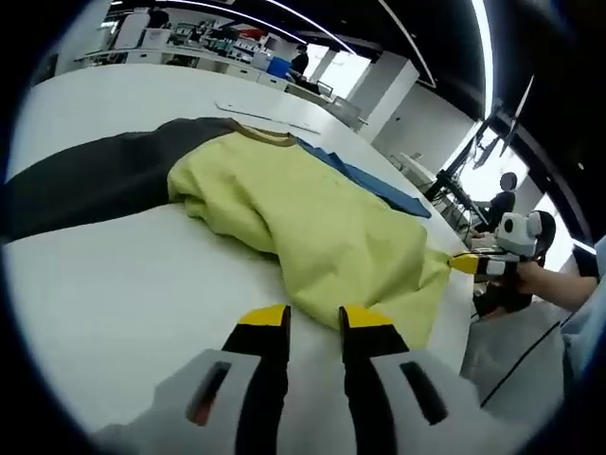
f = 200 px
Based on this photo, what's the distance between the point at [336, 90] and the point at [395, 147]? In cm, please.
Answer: About 214cm.
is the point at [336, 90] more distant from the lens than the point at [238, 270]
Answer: Yes.
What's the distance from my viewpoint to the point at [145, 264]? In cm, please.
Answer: About 9cm.
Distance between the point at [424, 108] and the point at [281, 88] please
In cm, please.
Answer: About 374cm.
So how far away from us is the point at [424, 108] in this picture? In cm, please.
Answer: About 371cm.
